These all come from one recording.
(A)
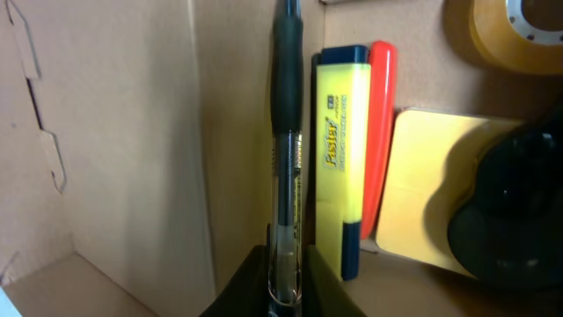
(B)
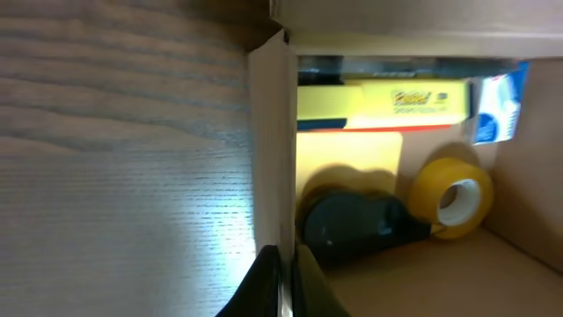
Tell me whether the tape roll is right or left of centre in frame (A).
right
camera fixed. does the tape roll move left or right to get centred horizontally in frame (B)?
left
